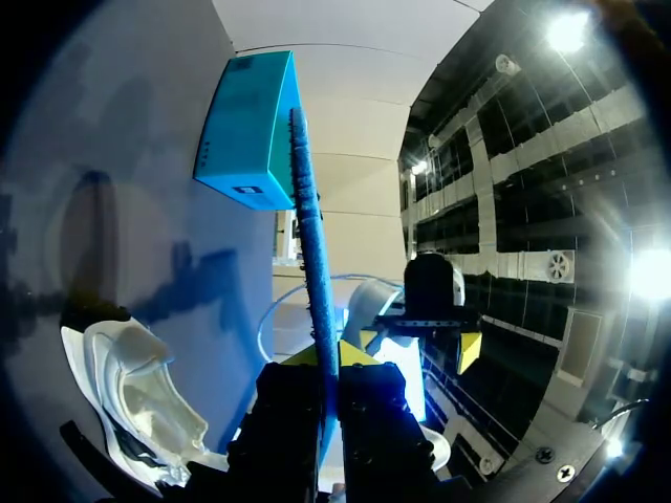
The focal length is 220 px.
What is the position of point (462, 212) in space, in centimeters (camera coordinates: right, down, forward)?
(314.4, -107.9, 465.6)

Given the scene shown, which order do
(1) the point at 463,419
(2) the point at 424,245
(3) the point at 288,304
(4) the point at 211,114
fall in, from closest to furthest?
(4) the point at 211,114 < (3) the point at 288,304 < (1) the point at 463,419 < (2) the point at 424,245

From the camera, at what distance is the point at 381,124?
223.8 centimetres

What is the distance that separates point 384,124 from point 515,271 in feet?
11.681

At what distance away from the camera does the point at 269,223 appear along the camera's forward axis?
0.891 metres

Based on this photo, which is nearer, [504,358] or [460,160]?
[504,358]

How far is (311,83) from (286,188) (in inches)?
70.70

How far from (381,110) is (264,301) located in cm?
230.6

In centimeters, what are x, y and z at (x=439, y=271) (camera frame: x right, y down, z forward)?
(13.3, 1.9, 25.5)

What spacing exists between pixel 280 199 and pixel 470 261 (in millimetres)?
5135

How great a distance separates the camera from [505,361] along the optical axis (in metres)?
3.083

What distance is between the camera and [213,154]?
30.8 centimetres

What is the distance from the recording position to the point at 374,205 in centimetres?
257.4

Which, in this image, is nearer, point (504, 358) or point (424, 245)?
point (504, 358)

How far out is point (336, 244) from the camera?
2432 mm

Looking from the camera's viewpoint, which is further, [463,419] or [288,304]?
[463,419]

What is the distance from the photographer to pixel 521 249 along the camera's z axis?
3.026 metres

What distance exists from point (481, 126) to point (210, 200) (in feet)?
18.096

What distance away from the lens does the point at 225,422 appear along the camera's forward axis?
394 millimetres

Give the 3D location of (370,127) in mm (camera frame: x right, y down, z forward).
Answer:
(442, -1535, 2288)

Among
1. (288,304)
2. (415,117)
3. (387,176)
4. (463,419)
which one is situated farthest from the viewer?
(415,117)

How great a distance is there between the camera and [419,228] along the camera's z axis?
21.068 ft

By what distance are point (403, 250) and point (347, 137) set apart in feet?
5.024
